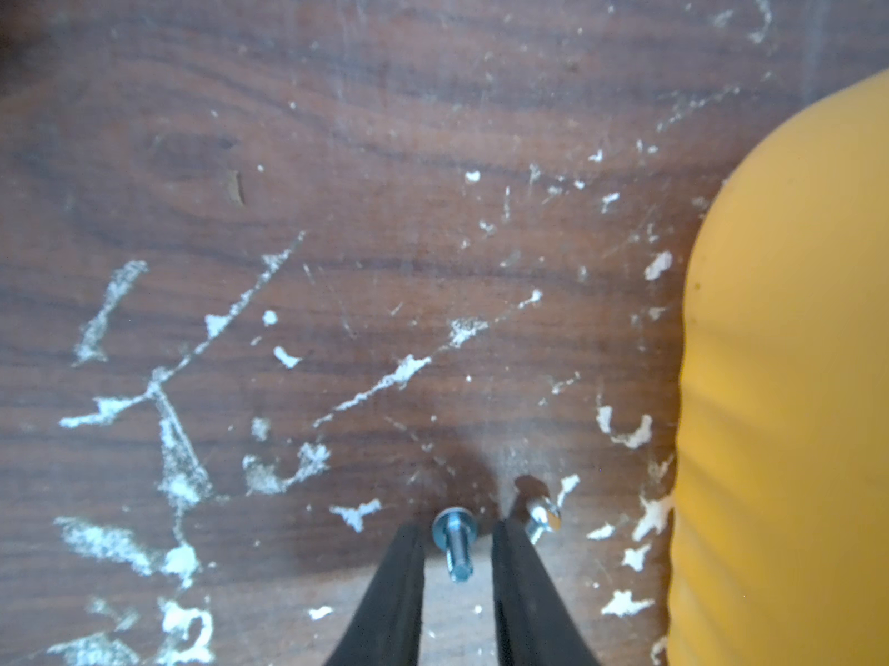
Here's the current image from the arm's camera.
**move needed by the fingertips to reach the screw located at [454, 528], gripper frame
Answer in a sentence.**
That's 0.000 metres right, 0.002 metres up and 0.002 metres forward.

